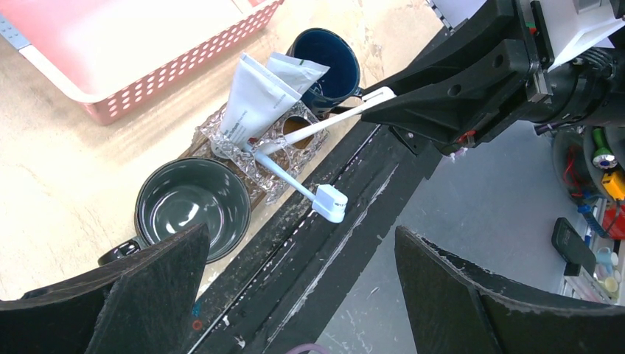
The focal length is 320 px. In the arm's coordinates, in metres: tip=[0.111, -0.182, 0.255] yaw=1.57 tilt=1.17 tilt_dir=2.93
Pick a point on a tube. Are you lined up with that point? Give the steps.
Tube: pixel (300, 71)
Spot straight below the gripper: (234, 247)
Error right in the image: about 0.028 m
Error up in the image: about 0.135 m
Image right, in the arm's axes = (cos(yaw), sin(yaw)) = (cos(1.57), sin(1.57)) = (0.001, 1.000)
Image up, in the arm's axes = (-sin(yaw), cos(yaw)) = (-1.000, 0.001)
Move = error right * image right + error up * image up = 0.028 * (0.001, 1.000) + 0.135 * (-1.000, 0.001) = (-0.135, 0.028) m
Goal = tip + move = (0.111, -0.182) + (-0.135, 0.028) = (-0.024, -0.154) m
Distance to move = sqrt((-0.135)^2 + 0.028^2) = 0.138 m
Lined up (within 0.02 m)? 0.138 >= 0.02, so no
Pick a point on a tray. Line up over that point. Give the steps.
Tray: pixel (113, 48)
Spot straight below the gripper: (234, 247)
Error right in the image: about -0.132 m
Error up in the image: about 0.227 m
Image right, in the arm's axes = (cos(yaw), sin(yaw)) = (cos(1.57), sin(1.57)) = (0.001, 1.000)
Image up, in the arm's axes = (-sin(yaw), cos(yaw)) = (-1.000, 0.001)
Move = error right * image right + error up * image up = -0.132 * (0.001, 1.000) + 0.227 * (-1.000, 0.001) = (-0.227, -0.132) m
Goal = tip + move = (0.111, -0.182) + (-0.227, -0.132) = (-0.116, -0.314) m
Distance to move = sqrt((-0.227)^2 + (-0.132)^2) = 0.263 m
Already lined up (within 0.02 m)? 0.263 >= 0.02, so no
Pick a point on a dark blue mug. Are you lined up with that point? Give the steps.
Dark blue mug: pixel (318, 46)
Spot straight below the gripper: (234, 247)
Error right in the image: about 0.087 m
Error up in the image: about 0.243 m
Image right, in the arm's axes = (cos(yaw), sin(yaw)) = (cos(1.57), sin(1.57)) = (0.001, 1.000)
Image up, in the arm's axes = (-sin(yaw), cos(yaw)) = (-1.000, 0.001)
Move = error right * image right + error up * image up = 0.087 * (0.001, 1.000) + 0.243 * (-1.000, 0.001) = (-0.243, 0.087) m
Goal = tip + move = (0.111, -0.182) + (-0.243, 0.087) = (-0.132, -0.095) m
Distance to move = sqrt((-0.243)^2 + 0.087^2) = 0.258 m
Lined up (within 0.02 m)? 0.258 >= 0.02, so no
